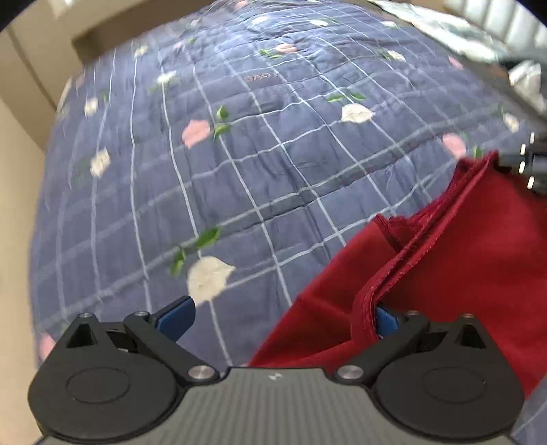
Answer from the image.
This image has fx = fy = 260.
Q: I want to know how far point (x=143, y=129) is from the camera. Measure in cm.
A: Approximately 32.7 cm
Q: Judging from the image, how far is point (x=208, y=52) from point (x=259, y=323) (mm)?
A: Approximately 553 mm
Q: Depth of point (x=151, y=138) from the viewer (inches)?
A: Approximately 12.4 in
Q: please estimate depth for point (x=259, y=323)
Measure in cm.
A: Approximately 20.4 cm
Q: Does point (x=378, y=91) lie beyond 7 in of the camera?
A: Yes
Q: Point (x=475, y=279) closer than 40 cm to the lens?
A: Yes
